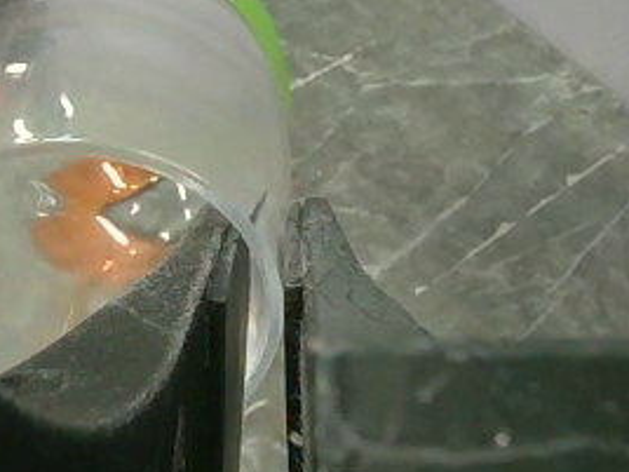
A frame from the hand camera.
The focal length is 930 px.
Which is at a greater distance from the camera, the point at <609, 240> or the point at <214, 390>?
the point at <609, 240>
So which is further, the point at <111, 139> or the point at <540, 189>?
the point at <540, 189>
which is deeper the point at <203, 452> or the point at <611, 193>
the point at <611, 193>
Give me the depth of the point at <224, 287>. In cm, please.
roughly 10.5cm
What's the spatial distance between the point at <203, 452> and the point at <611, 193>, in cm?
roughly 67.9cm
Estimate the distance that separates the point at <214, 390> and the point at <540, 189>. In cm, please.
roughly 65.9cm
what's the real distance the point at <609, 240> to the point at <224, 287>
In cm, please.
roughly 63.2cm
